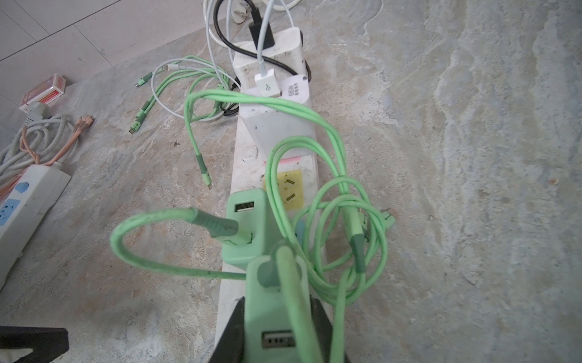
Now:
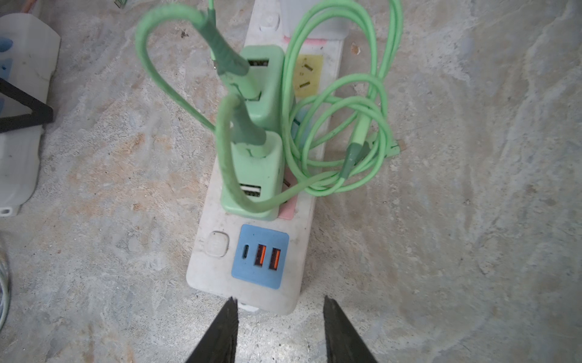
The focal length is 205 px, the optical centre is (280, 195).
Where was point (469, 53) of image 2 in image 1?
[390, 105]
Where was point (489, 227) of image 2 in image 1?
[460, 236]
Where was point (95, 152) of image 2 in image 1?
[103, 250]
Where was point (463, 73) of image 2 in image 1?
[391, 119]
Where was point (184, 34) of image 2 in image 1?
[176, 144]
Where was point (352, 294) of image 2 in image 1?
[348, 339]
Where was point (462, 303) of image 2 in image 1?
[464, 323]
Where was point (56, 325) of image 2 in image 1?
out of view
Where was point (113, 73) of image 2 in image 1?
[122, 183]
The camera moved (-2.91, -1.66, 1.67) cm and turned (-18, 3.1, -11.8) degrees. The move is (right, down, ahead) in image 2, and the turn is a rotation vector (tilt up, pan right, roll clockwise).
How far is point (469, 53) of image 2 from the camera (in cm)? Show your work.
In image 1: (390, 105)
Lens distortion: small, but non-square pixels can throw off triangulation
Depth by eye ≈ 16.8 cm
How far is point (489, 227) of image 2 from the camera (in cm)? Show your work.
In image 1: (460, 236)
Lens distortion: small
Without the rotation = (460, 236) rotated by (18, -3.1, 11.8) degrees = (430, 203)
Parallax in x = 430 − 489 = -59 px
Pixels from centre = 430 − 280 = 150 px
Depth = (focal length × move right − pixels from centre × move ahead) ÷ parallax = (205 × (-2.91) − 150 × 1.67) ÷ (-59) = (-596.55 − 250.5) ÷ (-59) = -847.05 ÷ (-59) = 14.4 cm
